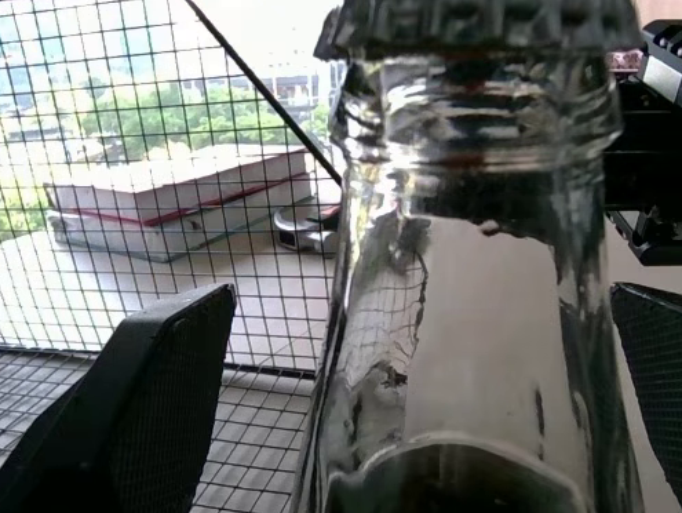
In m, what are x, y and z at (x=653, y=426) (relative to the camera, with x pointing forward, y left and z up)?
(0.083, -0.050, -0.027)

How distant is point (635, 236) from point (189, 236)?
42.8 centimetres

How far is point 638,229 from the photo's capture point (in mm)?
142

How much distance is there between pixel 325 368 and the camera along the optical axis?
3.12 inches

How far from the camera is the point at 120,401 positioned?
0.206 feet

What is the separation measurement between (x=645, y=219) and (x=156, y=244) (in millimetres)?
442

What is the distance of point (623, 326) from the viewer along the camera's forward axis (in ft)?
0.305

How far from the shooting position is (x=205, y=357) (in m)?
0.084

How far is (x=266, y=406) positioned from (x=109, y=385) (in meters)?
0.210

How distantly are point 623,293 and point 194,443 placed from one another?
76 millimetres

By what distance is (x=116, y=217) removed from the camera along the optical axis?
1.789ft

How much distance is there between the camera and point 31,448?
60 millimetres

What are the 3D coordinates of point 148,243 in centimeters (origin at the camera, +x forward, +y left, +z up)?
(50.3, 17.5, 1.2)

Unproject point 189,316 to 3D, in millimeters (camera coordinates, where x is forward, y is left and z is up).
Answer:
(81, 22, -9)

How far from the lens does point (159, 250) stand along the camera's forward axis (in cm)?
49.5

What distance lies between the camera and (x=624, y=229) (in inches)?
5.88
